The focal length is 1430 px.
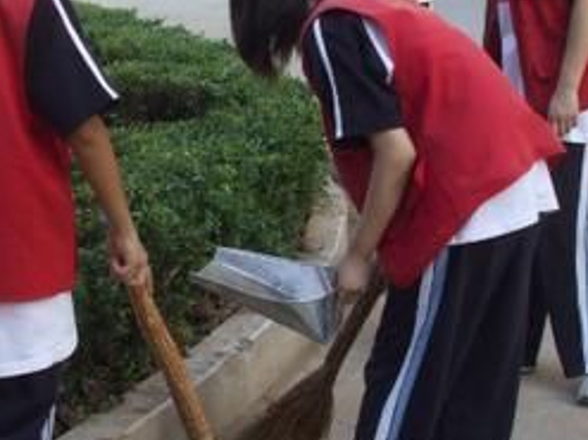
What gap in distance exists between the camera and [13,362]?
2.44 meters

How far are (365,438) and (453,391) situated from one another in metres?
0.24

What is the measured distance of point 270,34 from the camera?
2.93 metres

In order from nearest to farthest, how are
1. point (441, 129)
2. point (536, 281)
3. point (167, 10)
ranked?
1. point (441, 129)
2. point (536, 281)
3. point (167, 10)

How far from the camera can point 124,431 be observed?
11.4 feet

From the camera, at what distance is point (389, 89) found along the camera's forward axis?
2870 mm

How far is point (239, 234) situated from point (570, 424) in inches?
43.8

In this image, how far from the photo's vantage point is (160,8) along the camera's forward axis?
13394mm

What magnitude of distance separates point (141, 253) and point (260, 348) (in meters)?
1.58

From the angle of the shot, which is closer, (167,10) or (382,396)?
(382,396)

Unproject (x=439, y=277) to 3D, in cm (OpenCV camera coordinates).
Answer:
(31, 12, 307)

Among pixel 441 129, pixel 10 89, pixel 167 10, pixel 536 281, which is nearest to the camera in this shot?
pixel 10 89

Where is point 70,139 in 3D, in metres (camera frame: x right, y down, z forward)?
(-0.38, -0.14, 2.40)

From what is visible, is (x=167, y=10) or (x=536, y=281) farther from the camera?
(x=167, y=10)

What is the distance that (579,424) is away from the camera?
4120mm

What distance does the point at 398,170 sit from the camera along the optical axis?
9.41 feet

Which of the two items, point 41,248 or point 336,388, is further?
point 336,388

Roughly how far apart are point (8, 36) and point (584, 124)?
210 cm

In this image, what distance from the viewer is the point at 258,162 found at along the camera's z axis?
4.75m

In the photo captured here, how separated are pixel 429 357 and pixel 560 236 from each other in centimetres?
112

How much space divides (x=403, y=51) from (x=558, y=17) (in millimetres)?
1185

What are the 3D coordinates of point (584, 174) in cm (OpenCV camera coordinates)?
(81, -13, 408)

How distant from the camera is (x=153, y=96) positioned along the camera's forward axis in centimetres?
622
